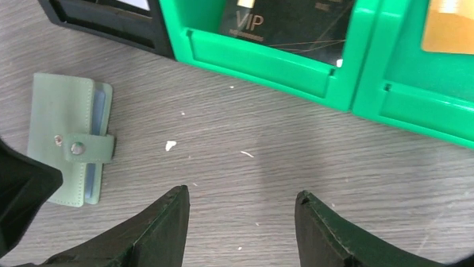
Q: If a hand at the photo's centre reaches for the sage-green leatherette card holder at 70,144, does it go left or right?
[A] right [B] left
A: B
Q: If the camera pans steadily, which direction, right or left, keeps the sage-green leatherette card holder at 70,144 in view the longest?
[A] left [B] right
A: A
